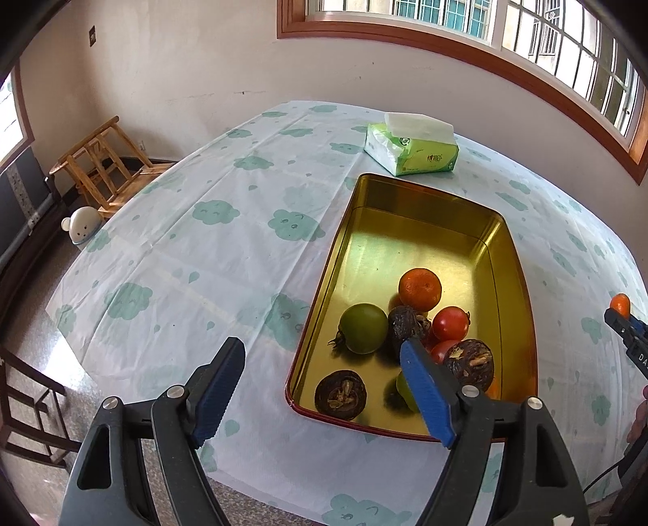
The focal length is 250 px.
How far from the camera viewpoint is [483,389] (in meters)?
0.12

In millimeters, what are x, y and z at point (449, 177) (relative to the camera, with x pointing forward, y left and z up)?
(357, -214, 164)

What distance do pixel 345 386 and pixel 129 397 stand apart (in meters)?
0.18

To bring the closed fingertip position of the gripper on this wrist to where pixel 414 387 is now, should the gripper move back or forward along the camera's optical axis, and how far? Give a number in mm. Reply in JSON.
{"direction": "back", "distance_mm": 40}

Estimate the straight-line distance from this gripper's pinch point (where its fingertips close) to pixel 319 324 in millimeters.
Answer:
67

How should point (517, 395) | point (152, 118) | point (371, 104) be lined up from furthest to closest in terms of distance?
point (152, 118), point (371, 104), point (517, 395)

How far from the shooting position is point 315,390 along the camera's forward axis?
15.7 centimetres

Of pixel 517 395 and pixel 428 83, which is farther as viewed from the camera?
pixel 428 83

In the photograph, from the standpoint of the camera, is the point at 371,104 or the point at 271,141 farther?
the point at 371,104

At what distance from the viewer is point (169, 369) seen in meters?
0.17

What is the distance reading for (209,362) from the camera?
17.6cm

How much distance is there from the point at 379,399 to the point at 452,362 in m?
0.06

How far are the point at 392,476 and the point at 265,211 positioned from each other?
0.29 meters

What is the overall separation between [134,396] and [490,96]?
3.377 ft

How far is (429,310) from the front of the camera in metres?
0.19

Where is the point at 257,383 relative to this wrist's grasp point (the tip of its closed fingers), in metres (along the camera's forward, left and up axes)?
(0.039, 0.048, -0.046)

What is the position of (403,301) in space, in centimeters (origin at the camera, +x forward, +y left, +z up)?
(19.9, -6.7, -2.2)

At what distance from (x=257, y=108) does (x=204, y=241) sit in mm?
952

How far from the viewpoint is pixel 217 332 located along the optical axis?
19.2 cm

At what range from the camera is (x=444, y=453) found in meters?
0.14

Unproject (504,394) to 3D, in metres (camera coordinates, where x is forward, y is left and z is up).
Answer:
(0.152, -0.156, -0.102)

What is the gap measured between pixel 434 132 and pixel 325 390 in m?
0.38

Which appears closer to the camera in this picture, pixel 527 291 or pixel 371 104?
pixel 527 291

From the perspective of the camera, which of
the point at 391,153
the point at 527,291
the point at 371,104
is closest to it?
the point at 527,291

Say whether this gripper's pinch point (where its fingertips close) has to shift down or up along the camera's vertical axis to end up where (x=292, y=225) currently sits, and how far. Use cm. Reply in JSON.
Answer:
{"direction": "up", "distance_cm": 8.9}

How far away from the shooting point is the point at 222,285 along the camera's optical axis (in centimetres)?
22.0

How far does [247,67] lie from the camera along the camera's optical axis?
736 millimetres
